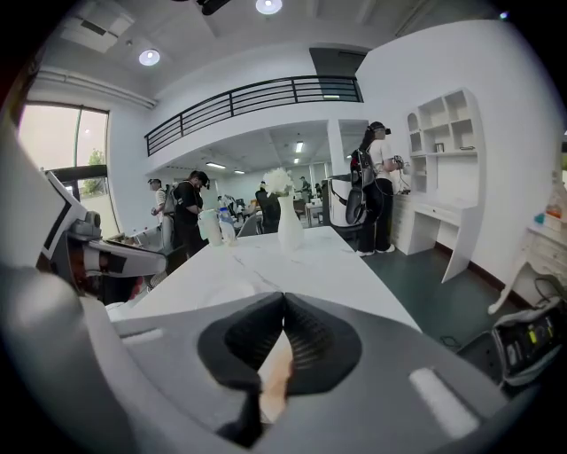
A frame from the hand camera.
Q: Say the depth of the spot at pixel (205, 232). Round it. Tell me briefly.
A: The z-distance from the camera to the spot at pixel (205, 232) is 64 cm.
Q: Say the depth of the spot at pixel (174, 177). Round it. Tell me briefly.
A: The z-distance from the camera to the spot at pixel (174, 177) is 378 cm.
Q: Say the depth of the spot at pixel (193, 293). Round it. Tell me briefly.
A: The z-distance from the camera to the spot at pixel (193, 293) is 32 cm.
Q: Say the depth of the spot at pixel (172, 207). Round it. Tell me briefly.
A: The z-distance from the camera to the spot at pixel (172, 207) is 125 cm.
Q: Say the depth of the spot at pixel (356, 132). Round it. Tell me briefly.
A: The z-distance from the camera to the spot at pixel (356, 132) is 306 cm.
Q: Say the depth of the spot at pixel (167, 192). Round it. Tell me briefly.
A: The z-distance from the camera to the spot at pixel (167, 192) is 119 cm.
